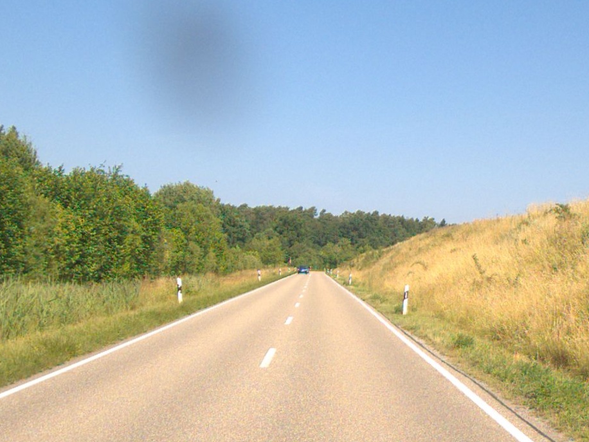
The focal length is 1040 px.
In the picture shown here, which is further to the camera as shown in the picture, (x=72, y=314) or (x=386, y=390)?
(x=72, y=314)

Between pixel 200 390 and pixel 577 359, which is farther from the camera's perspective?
pixel 577 359

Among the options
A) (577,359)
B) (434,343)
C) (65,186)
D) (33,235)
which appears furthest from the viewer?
(65,186)

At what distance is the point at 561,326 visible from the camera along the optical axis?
2056cm

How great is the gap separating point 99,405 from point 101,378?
9.21 ft

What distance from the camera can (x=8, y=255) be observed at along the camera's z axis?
40.7 m

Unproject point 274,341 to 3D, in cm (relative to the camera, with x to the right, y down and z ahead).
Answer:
(-41, 234, 2122)

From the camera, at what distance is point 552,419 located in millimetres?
10799

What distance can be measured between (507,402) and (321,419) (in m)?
2.71

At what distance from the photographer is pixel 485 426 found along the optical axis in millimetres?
10230

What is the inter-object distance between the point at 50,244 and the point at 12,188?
5905 mm

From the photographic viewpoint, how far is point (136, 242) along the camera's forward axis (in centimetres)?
6706

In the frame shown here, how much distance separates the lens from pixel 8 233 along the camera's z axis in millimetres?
40860

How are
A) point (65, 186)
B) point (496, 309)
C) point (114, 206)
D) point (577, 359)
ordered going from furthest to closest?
point (114, 206) → point (65, 186) → point (496, 309) → point (577, 359)

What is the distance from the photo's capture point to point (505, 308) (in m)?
24.4

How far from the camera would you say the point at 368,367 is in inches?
639

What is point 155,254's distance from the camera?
7487cm

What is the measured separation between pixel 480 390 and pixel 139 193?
59.2 m

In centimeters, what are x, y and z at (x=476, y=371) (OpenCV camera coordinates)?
(279, 220, 1571)

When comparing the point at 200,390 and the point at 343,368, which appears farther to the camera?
the point at 343,368

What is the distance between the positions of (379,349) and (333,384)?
6210mm

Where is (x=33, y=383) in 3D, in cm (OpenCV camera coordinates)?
(-333, 199, 1355)

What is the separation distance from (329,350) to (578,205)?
22.8 m
